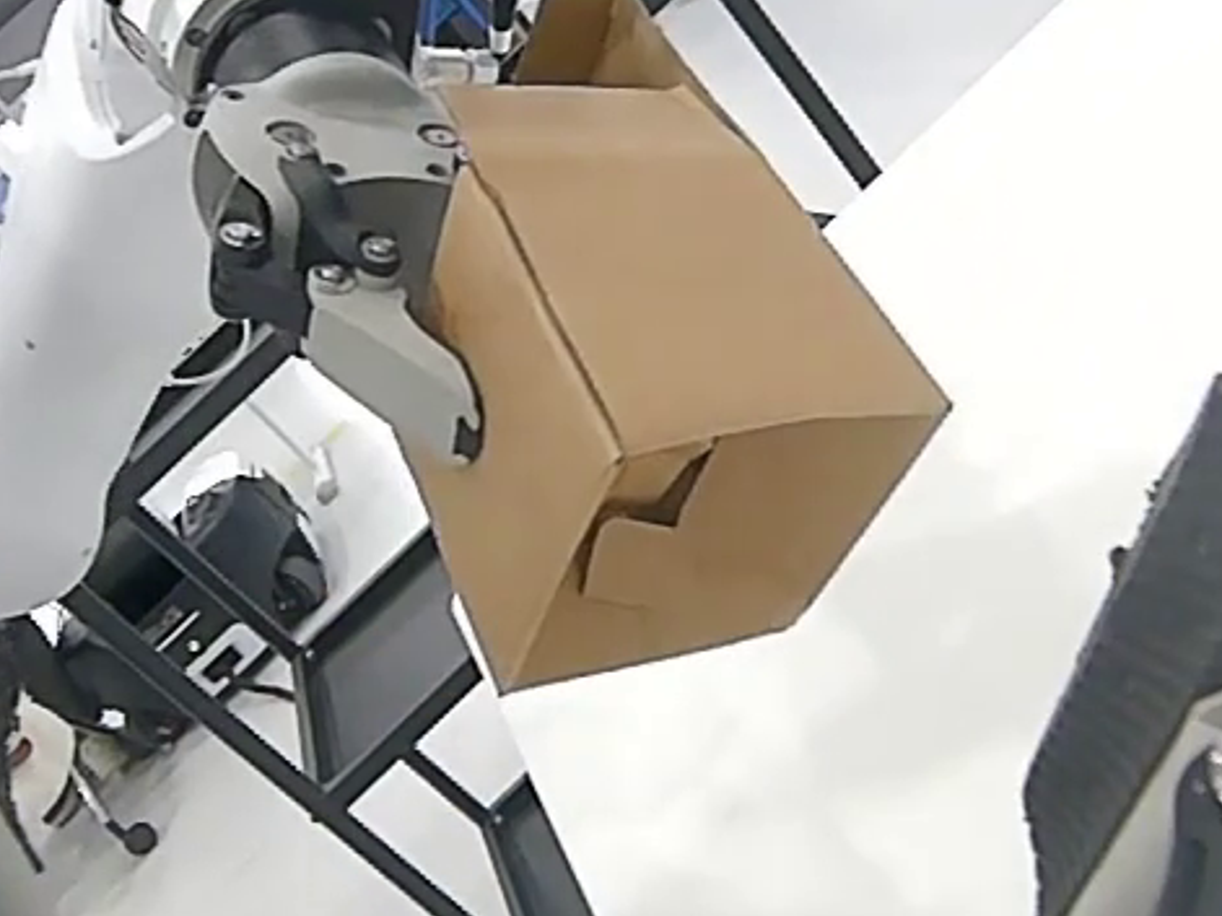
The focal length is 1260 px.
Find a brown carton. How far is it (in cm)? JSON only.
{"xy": [701, 400], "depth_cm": 23.8}
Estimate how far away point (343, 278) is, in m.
0.285
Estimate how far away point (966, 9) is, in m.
2.948
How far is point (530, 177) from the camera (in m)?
0.273
